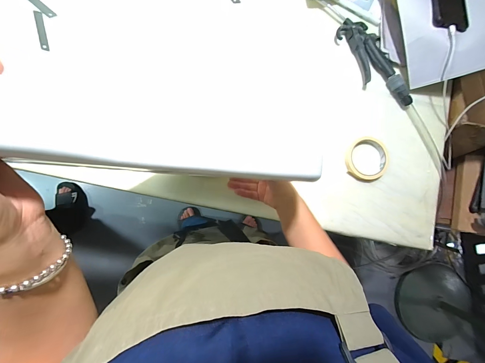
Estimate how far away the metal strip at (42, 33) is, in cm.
50.4
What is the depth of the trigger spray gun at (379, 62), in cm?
55.3
